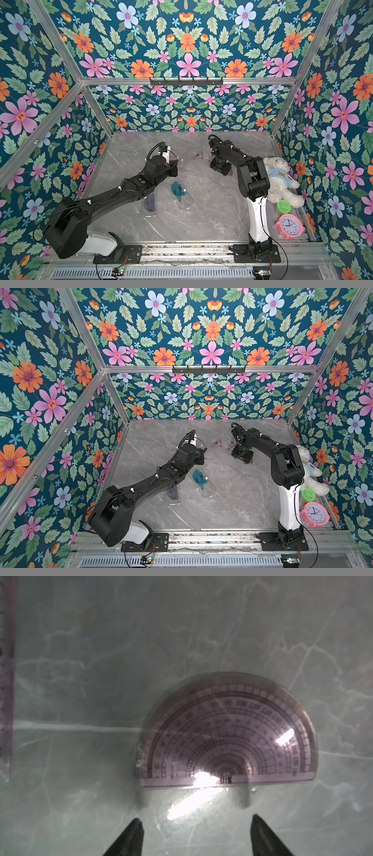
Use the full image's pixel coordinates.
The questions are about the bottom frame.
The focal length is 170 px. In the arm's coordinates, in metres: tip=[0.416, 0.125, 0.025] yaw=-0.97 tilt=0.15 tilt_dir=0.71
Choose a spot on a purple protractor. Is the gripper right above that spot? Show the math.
Purple protractor: pixel (227, 738)
Going straight down, the gripper lands at: (193, 811)
Gap right in the picture ≈ 0.017 m
Gap up in the picture ≈ 0.045 m
Picture right, in the arm's axes = (cos(yaw), sin(yaw)) = (cos(-0.97), sin(-0.97)) = (0.565, -0.825)
Picture up, in the arm's axes = (-sin(yaw), cos(yaw)) = (0.825, 0.565)
Move = gap right * picture right + gap up * picture up = 0.017 * (0.565, -0.825) + 0.045 * (0.825, 0.565) = (0.047, 0.011) m
Target = tip + move = (0.416, 0.125) + (0.047, 0.011) = (0.463, 0.136) m
Length of the move = sqrt(0.047^2 + 0.011^2) = 0.048 m
Lined up (within 0.02 m)? 0.048 >= 0.02, so no
